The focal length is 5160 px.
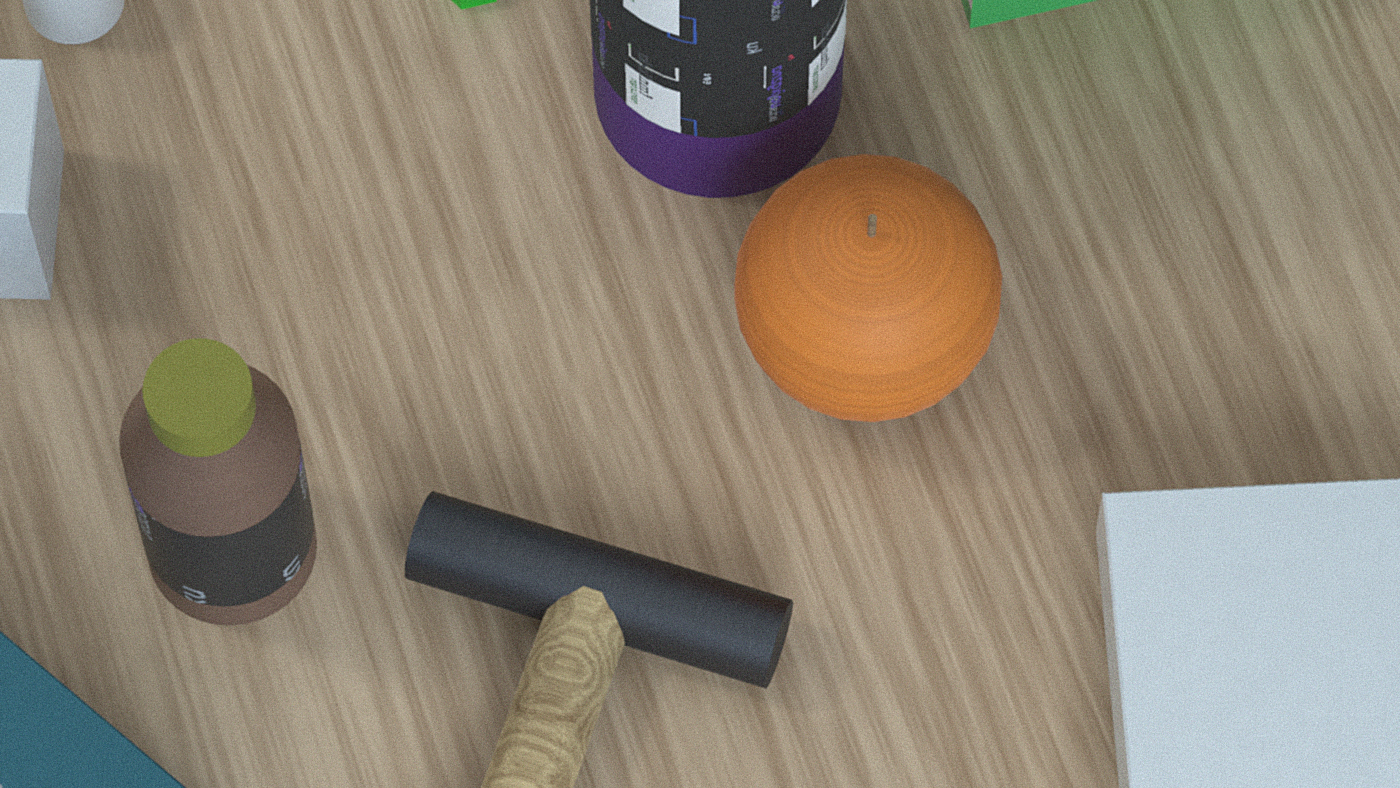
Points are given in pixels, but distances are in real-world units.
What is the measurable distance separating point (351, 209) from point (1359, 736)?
13.58 inches

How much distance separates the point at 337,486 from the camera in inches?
60.04

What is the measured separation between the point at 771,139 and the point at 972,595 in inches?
5.87

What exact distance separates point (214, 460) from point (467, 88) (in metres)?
0.202

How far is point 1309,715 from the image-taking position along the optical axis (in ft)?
4.800

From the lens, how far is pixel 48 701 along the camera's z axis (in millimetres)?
1422

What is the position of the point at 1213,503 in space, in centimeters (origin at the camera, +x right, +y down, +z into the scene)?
(14.8, 3.2, 149.0)

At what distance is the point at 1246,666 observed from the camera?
4.821 feet

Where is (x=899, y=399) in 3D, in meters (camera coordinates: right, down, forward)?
(0.058, 0.002, 1.491)

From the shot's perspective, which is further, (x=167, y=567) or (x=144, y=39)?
(x=144, y=39)

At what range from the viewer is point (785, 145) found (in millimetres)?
1545

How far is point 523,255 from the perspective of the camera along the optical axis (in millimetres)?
1556

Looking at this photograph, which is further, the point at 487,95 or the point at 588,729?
the point at 487,95

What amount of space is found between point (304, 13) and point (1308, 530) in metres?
0.351

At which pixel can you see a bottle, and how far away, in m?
(218, 485), 1.428 m

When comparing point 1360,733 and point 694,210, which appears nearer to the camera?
point 1360,733

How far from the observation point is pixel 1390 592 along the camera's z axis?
1479mm

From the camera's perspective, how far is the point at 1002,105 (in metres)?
1.577
